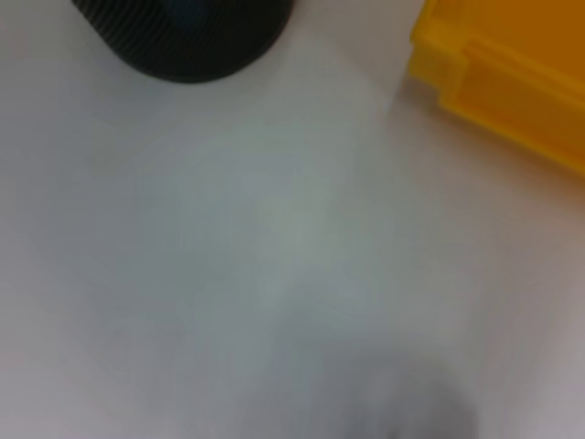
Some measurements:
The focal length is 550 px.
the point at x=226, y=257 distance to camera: 20 cm
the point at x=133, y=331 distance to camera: 20 cm
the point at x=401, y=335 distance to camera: 20 cm
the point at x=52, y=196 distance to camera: 20 cm
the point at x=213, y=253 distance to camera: 20 cm
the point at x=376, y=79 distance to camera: 21 cm
